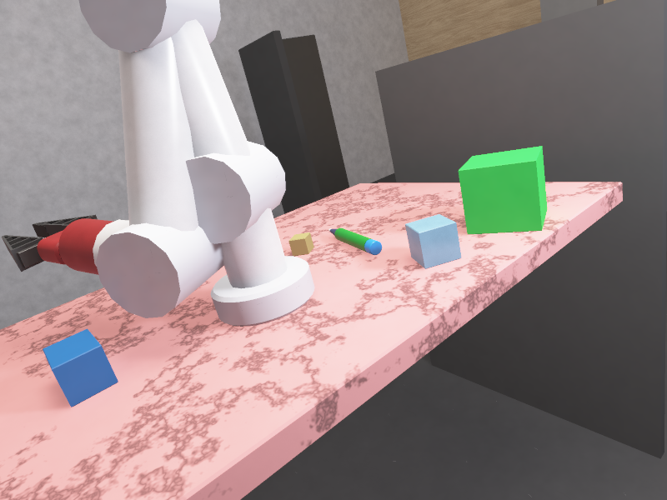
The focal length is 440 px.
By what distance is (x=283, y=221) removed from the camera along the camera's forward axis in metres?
0.865

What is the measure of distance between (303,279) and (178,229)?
139 mm

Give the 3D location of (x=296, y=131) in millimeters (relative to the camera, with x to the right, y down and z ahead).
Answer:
(-171, -548, 2020)

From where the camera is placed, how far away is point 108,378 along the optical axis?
16.04 inches

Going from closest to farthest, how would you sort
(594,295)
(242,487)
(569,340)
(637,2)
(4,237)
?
(242,487) < (4,237) < (637,2) < (594,295) < (569,340)

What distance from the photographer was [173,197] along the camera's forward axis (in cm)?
40.7

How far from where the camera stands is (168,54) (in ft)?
1.288

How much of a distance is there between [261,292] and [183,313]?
0.145m

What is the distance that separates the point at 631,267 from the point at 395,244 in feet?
1.554

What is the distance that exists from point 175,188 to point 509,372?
0.958m

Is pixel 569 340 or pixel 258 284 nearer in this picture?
pixel 258 284

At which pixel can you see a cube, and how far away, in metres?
[433,241], 0.482 metres

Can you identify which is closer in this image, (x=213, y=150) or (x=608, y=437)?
(x=213, y=150)

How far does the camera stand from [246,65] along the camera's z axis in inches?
83.91

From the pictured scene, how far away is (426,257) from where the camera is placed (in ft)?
1.593

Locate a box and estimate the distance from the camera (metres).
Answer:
(80, 367), 0.391 metres

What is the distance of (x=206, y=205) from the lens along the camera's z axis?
1.396 ft

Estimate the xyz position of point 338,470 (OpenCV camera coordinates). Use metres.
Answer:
(0.011, 0.514, 1.022)

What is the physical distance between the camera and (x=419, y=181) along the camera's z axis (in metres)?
1.066
